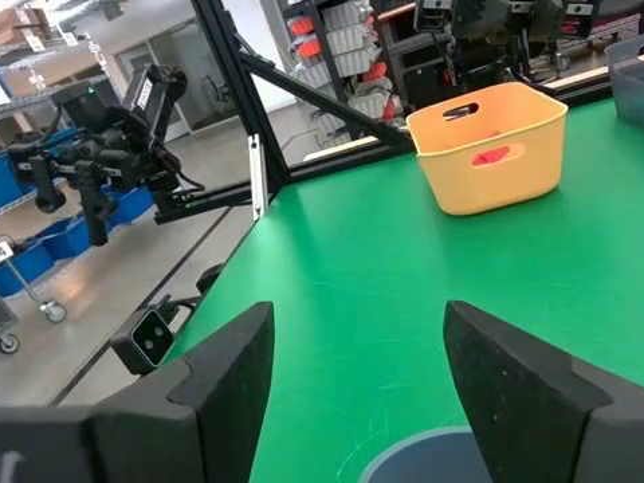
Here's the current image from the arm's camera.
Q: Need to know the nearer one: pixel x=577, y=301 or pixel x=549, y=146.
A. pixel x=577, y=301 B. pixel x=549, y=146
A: A.
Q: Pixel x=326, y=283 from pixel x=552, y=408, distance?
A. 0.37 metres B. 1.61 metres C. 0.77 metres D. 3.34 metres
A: A.
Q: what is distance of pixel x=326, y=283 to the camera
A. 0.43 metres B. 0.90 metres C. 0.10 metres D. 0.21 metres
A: A.
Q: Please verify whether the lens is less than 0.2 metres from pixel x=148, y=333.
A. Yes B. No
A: B.
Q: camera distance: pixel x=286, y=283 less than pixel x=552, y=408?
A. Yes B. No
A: B.
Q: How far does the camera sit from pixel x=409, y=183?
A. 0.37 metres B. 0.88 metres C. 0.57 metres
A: C.
